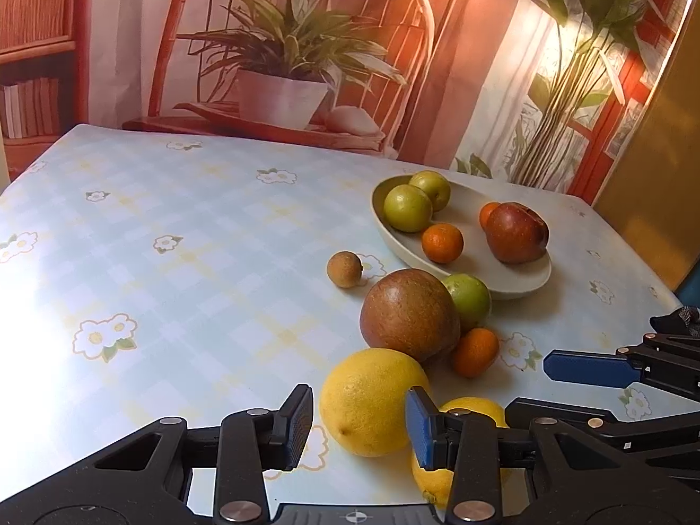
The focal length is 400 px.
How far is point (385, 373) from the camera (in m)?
0.190
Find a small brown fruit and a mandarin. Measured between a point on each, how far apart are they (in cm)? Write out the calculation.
Small brown fruit: pixel (345, 269), depth ≈ 29.1 cm
Mandarin: pixel (475, 351), depth ≈ 25.1 cm
Gap in the image plane ≈ 10.2 cm
Depth gap = 29.1 − 25.1 = 4.0 cm
Straight-line distance = √(gap in the image plane² + depth gap²) = √(10.2² + 4.0²) = 11.0 cm
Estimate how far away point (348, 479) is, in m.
0.197
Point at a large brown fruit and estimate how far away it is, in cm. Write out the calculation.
Position in the image: (410, 316)
Opposite edges: (364, 298), (460, 329)
Size in the image = √((460 − 364)² + (329 − 298)²) = 101 px
Actual size ≈ 6.1 cm
Depth = focal length × actual size / size in the image = 400 × 6.1 / 101 = 24.2 cm
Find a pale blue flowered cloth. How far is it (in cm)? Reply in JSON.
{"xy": [153, 260], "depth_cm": 27.7}
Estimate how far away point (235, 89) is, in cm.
52.5
